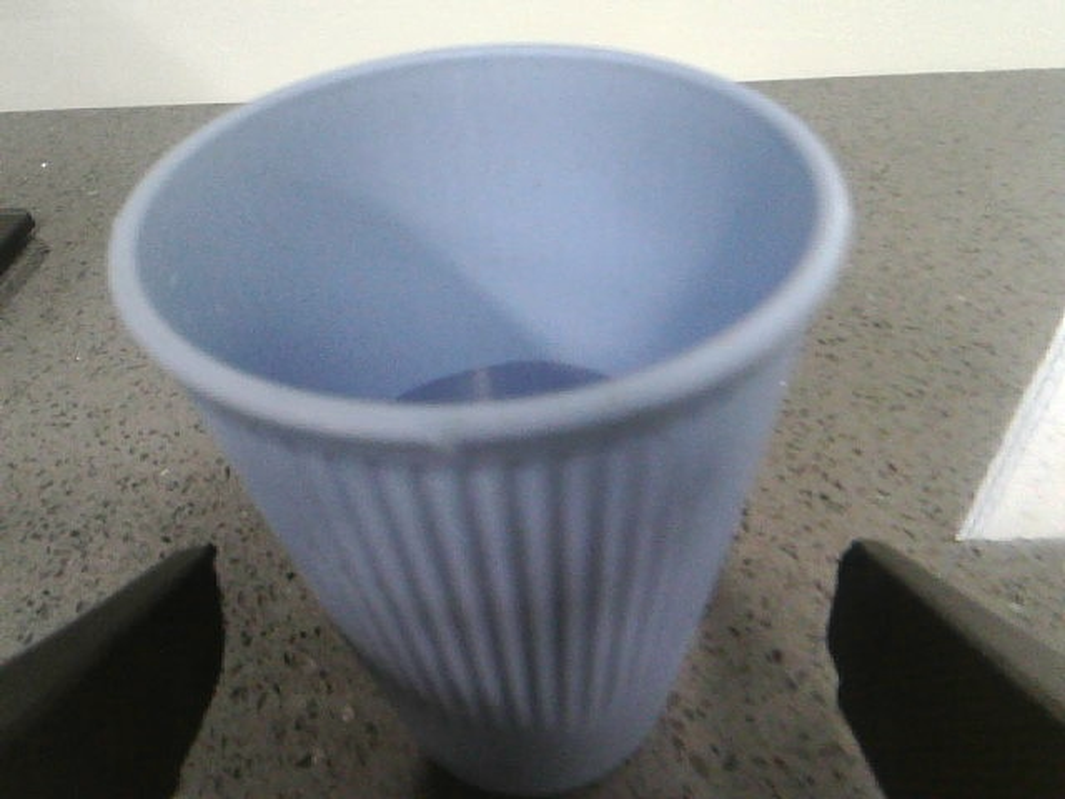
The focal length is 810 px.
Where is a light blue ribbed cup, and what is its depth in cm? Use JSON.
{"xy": [393, 225], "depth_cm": 13.4}
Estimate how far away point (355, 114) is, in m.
0.126
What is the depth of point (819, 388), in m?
0.228
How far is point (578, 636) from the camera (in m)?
0.099
